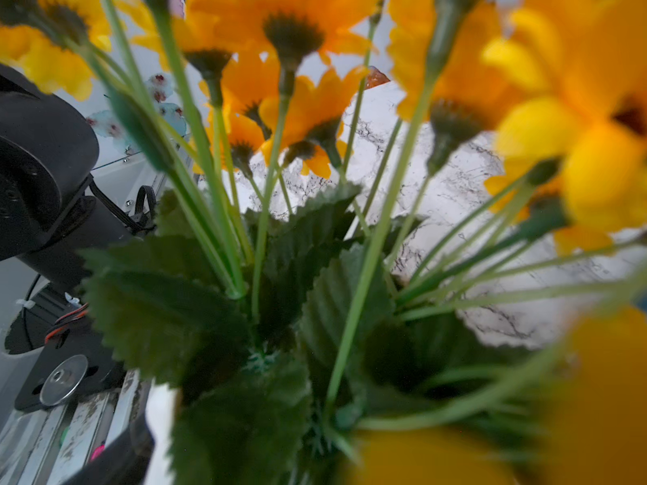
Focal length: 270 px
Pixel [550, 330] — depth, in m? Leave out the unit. 0.145
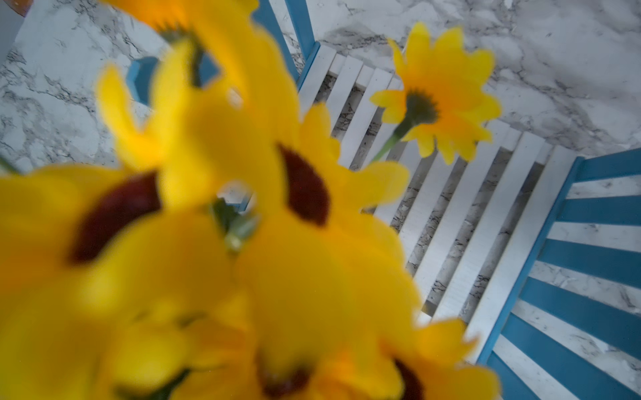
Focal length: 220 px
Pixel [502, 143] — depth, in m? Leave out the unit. 0.218
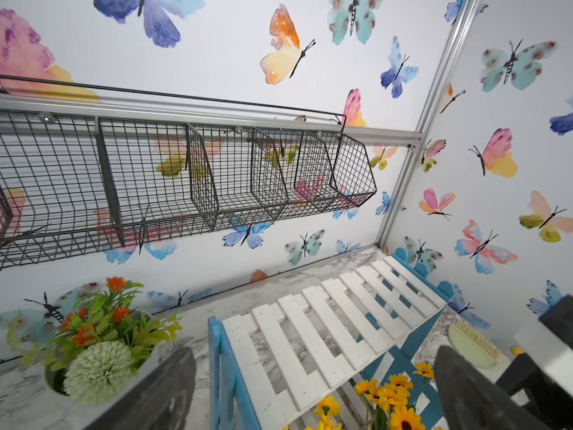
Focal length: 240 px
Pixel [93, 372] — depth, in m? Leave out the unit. 0.302
